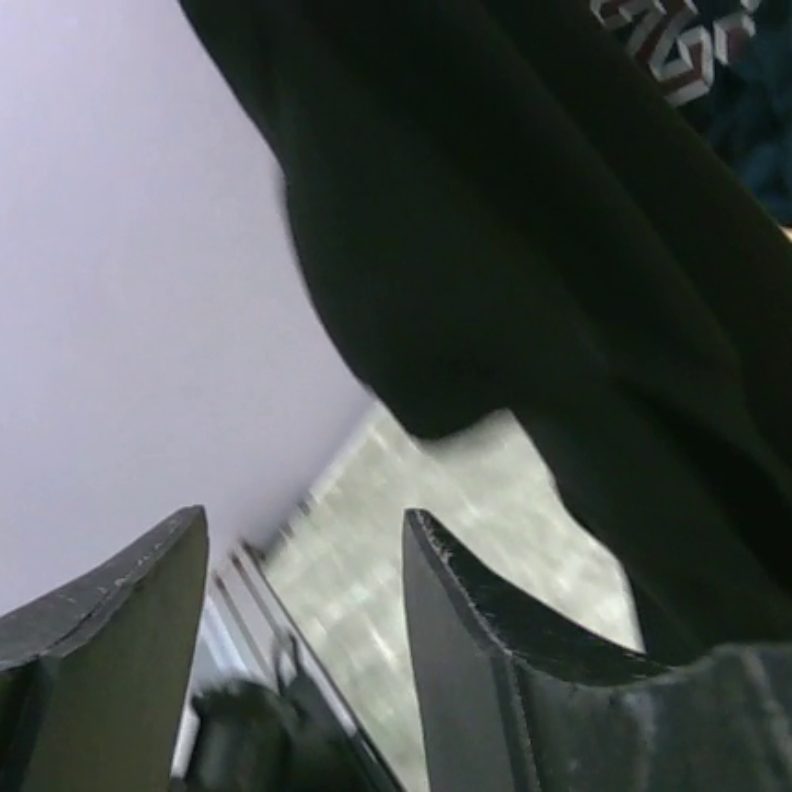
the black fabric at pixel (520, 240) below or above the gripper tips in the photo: Above.
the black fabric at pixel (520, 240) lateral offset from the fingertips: Right by 45 mm.
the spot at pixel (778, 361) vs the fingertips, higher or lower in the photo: Higher.
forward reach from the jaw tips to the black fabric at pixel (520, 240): 48 mm.
